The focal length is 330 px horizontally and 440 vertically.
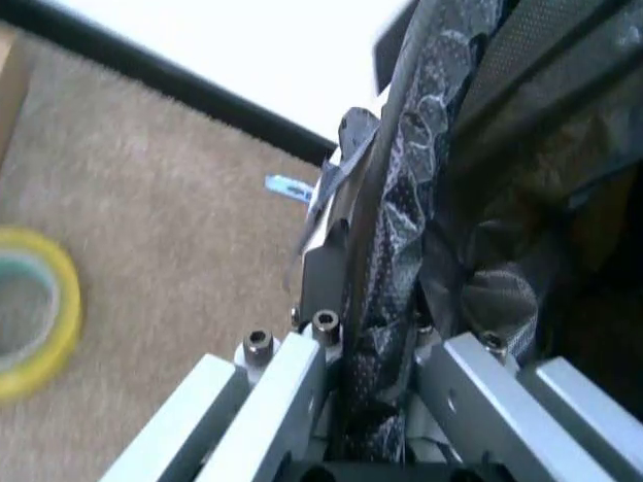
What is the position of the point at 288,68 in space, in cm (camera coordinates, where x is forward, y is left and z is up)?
(46.9, 4.7, 18.2)

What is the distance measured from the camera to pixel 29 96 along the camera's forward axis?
42.0cm

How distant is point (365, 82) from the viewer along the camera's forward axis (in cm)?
48.6

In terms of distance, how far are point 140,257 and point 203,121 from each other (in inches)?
7.63

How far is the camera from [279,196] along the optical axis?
55.4cm

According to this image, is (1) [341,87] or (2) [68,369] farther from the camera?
(1) [341,87]

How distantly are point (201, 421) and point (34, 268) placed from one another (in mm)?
386

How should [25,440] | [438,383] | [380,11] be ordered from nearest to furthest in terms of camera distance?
[438,383], [25,440], [380,11]

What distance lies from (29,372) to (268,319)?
261 millimetres

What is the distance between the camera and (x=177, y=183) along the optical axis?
48.0 cm

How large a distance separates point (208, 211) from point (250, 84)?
0.154m

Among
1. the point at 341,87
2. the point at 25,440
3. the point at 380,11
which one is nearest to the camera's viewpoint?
the point at 25,440

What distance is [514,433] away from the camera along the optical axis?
0.214 ft

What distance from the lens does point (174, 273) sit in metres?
0.443

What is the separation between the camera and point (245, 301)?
47.7 cm

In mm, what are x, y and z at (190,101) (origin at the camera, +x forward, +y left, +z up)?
(515, 204, 162)

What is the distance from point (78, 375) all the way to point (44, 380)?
0.029m

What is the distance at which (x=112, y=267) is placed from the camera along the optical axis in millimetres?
410

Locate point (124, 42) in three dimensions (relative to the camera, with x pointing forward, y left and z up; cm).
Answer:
(44.8, 26.7, 20.1)

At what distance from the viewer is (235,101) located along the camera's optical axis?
51.6 centimetres

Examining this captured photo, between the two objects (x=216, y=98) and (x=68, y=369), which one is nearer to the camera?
(x=68, y=369)

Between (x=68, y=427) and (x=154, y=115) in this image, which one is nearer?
(x=68, y=427)

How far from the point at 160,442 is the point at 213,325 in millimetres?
397
